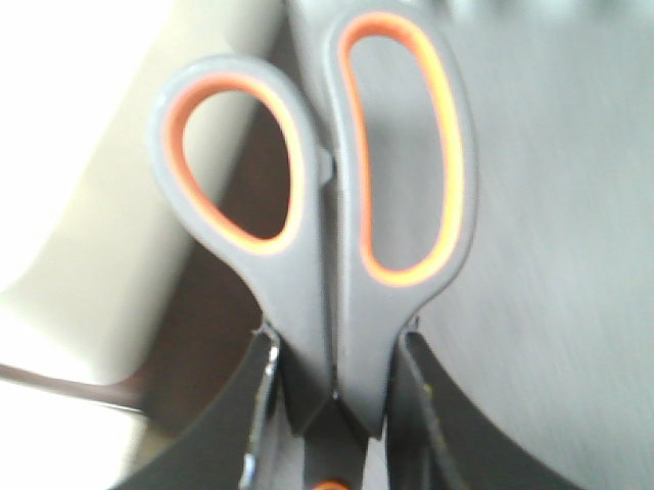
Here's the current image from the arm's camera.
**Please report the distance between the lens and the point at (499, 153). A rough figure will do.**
About 486 millimetres.

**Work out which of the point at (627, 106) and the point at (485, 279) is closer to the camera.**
The point at (485, 279).

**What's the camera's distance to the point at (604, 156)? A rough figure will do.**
About 467 millimetres.

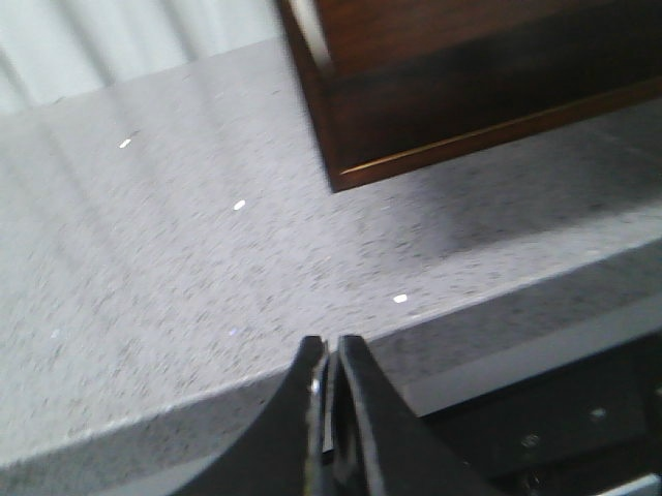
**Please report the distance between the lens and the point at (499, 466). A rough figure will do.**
About 311 millimetres.

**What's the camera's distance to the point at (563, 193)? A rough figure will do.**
About 275 millimetres.

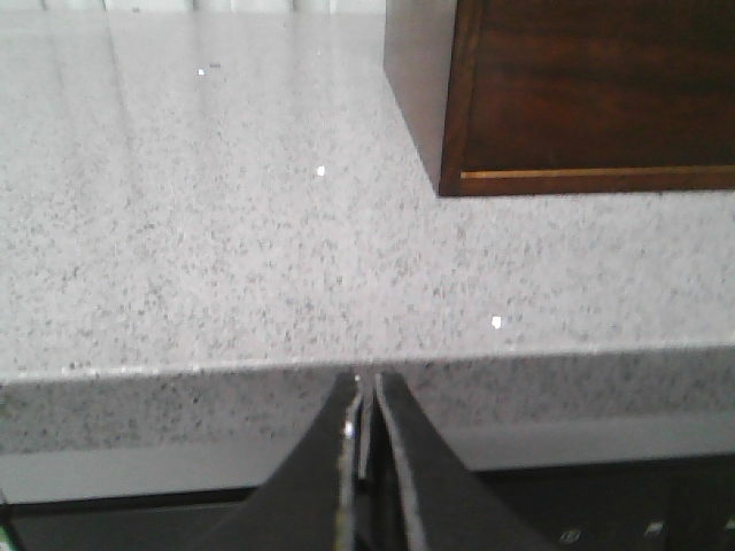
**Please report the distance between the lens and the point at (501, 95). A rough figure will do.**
About 276 millimetres.

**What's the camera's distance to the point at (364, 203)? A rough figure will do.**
About 299 millimetres.

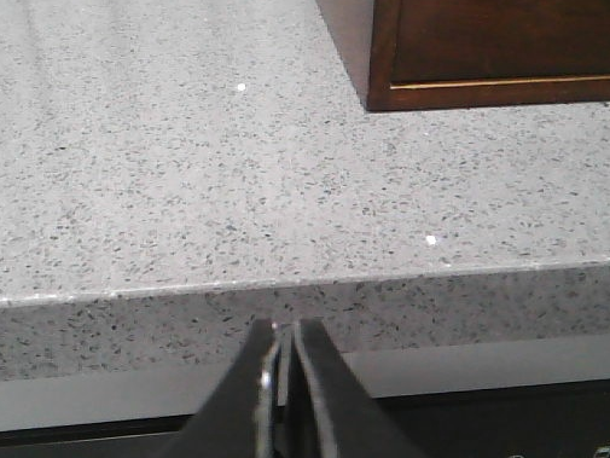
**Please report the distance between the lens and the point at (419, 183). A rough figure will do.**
About 249 millimetres.

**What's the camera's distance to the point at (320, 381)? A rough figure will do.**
About 89 millimetres.

